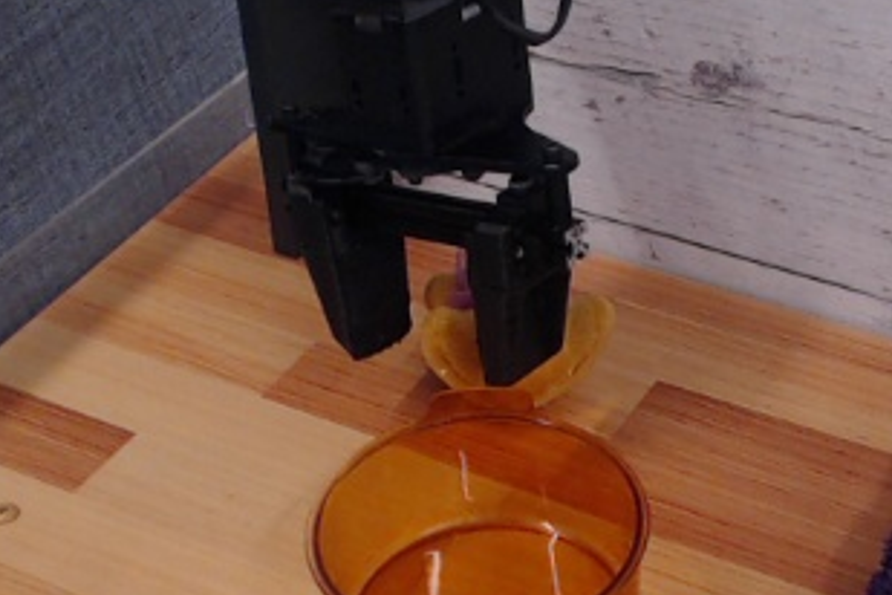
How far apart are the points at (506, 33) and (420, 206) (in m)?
0.051
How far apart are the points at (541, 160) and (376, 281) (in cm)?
8.5
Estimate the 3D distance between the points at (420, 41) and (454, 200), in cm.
4.8
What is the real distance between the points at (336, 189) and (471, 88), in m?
0.054
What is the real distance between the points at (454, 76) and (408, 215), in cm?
4.2
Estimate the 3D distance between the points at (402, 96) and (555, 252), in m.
0.055
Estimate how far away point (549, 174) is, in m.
0.445
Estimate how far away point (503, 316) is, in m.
0.462
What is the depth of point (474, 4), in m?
0.453
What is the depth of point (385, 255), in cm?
50.7
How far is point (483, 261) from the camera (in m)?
0.456
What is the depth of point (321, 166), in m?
0.487
